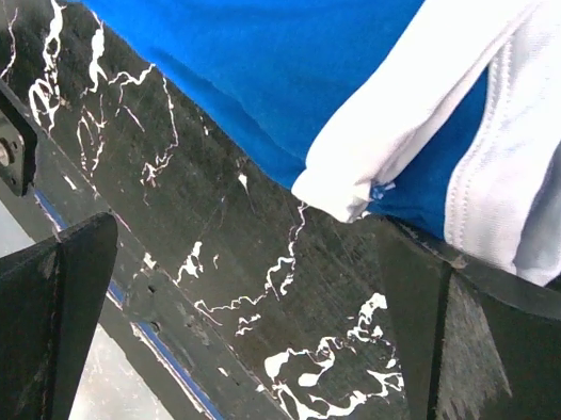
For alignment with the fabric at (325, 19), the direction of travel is right.
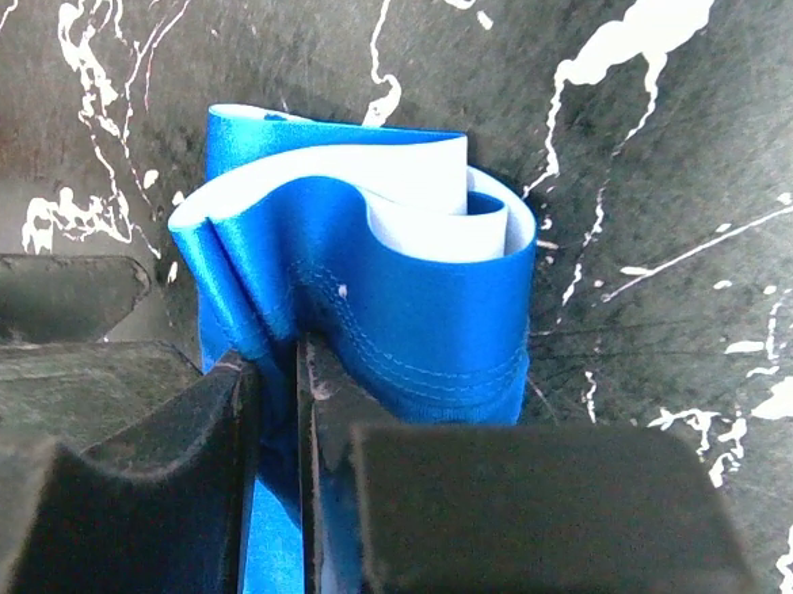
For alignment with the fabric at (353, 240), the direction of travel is right.
